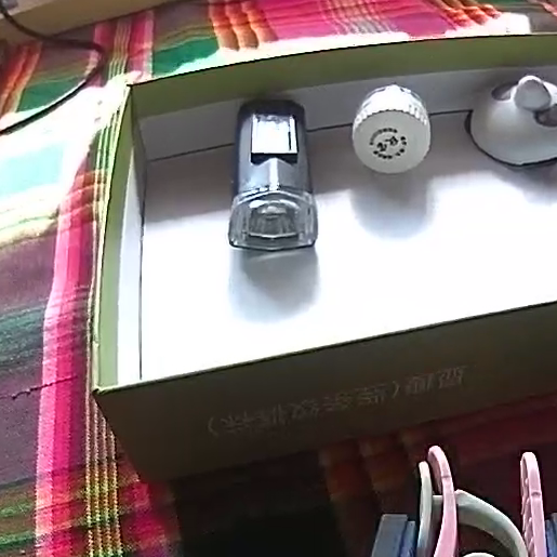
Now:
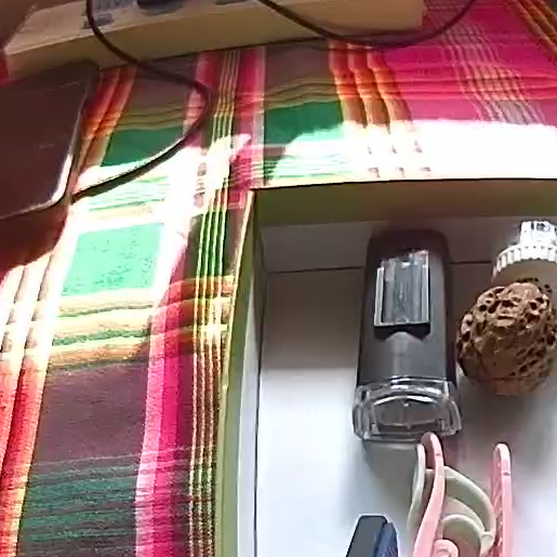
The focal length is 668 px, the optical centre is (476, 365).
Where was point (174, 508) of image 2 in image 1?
[75, 326]
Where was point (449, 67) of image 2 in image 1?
[313, 2]
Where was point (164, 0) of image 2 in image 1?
out of view
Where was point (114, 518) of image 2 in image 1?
[25, 343]
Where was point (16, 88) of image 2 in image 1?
out of view
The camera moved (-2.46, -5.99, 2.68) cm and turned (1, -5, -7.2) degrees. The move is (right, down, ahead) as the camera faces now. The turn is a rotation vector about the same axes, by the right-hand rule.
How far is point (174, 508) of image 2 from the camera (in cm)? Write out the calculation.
In image 1: (75, 326)
Lens distortion: too large to triangulate
Estimated depth ≈ 15.9 cm
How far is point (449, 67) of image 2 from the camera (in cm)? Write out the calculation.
In image 1: (313, 2)
Lens distortion: too large to triangulate
Estimated depth ≈ 32.4 cm
